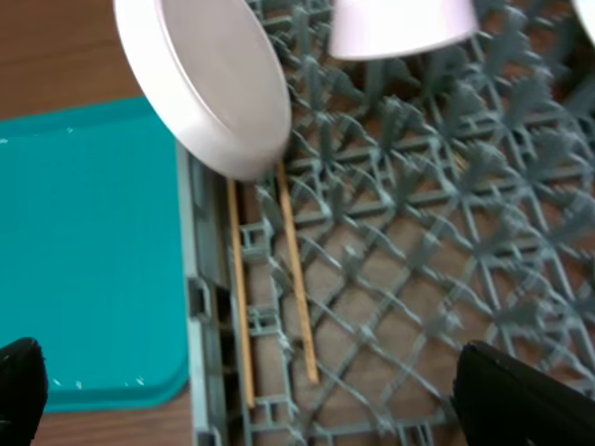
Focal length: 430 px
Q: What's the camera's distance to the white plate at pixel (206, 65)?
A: about 28.7 centimeters
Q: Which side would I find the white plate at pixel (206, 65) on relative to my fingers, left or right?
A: left
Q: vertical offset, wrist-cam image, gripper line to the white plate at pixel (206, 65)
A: 3.6 centimeters up
